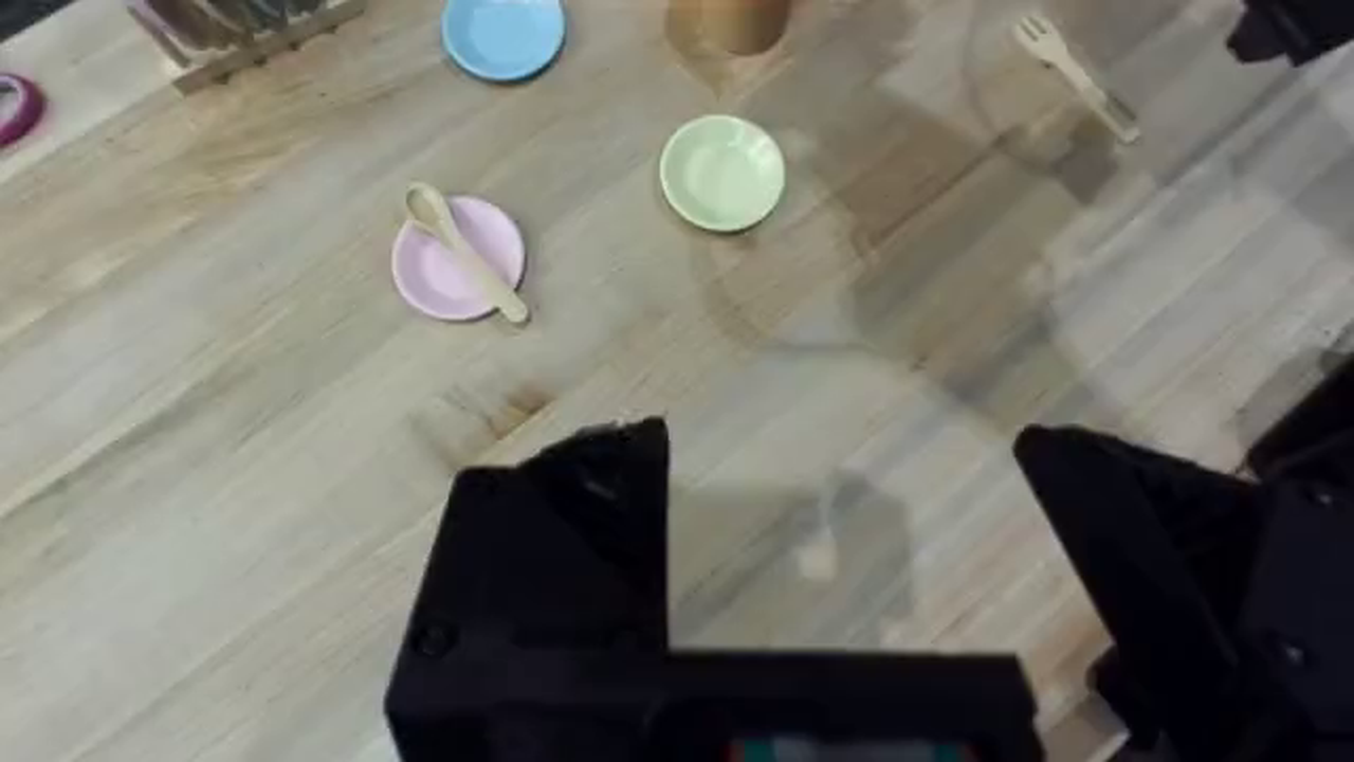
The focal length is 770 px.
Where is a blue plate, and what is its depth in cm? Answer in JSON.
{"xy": [500, 32], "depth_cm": 50.8}
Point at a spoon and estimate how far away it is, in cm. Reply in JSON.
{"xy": [426, 202], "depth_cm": 47.0}
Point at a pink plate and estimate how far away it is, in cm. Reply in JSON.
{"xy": [434, 286], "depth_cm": 47.0}
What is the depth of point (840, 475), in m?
0.462
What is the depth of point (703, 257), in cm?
48.6
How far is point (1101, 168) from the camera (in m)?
0.513
